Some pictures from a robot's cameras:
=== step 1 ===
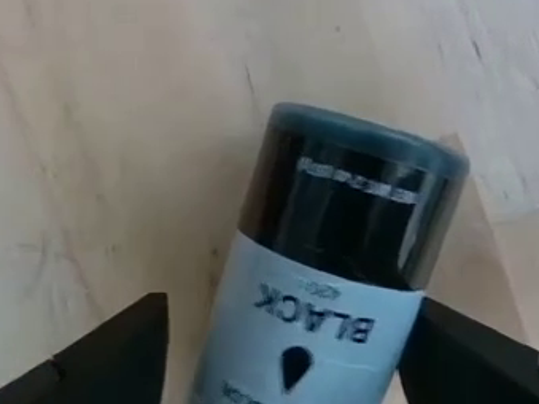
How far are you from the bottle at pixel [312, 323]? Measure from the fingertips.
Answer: 31 mm.
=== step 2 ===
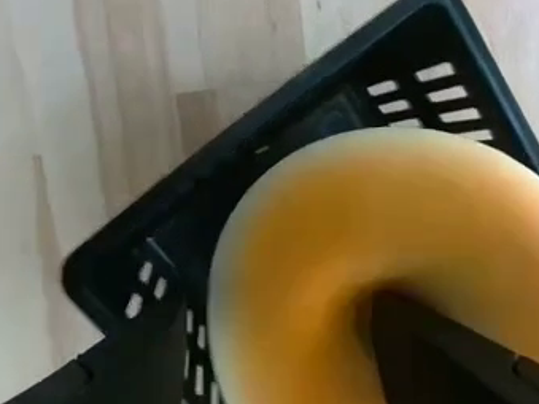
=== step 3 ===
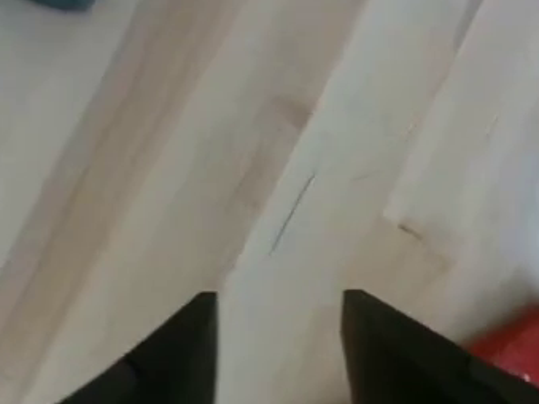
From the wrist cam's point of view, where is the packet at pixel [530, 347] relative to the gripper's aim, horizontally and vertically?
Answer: Right 110 mm and down 66 mm.
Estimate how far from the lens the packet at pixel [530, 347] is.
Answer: 216 mm.
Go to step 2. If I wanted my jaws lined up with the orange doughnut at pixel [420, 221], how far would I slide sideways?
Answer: Right 22 mm.
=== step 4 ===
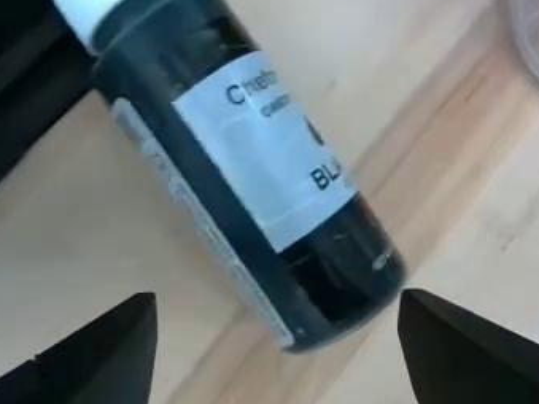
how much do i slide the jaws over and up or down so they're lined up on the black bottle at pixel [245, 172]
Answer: Left 10 mm and up 30 mm.
